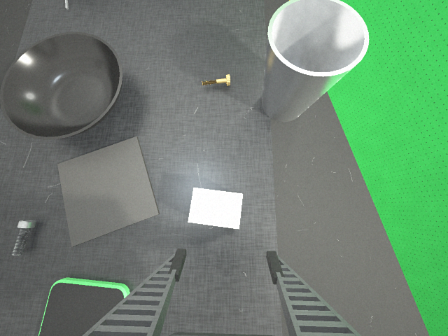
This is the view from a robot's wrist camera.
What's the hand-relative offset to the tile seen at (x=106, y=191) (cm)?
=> 12.7 centimeters left, 3.1 centimeters up and 5.1 centimeters forward, relative to the hand.
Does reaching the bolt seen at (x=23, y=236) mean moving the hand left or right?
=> Confirmed: left.
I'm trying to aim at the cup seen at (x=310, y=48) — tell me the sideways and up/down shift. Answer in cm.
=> That's 7.7 centimeters right and 16.7 centimeters up.
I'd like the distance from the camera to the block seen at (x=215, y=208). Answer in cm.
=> The camera is 15.6 centimeters from the block seen at (x=215, y=208).
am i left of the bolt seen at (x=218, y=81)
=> No.
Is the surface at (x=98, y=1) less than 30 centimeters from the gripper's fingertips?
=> No.
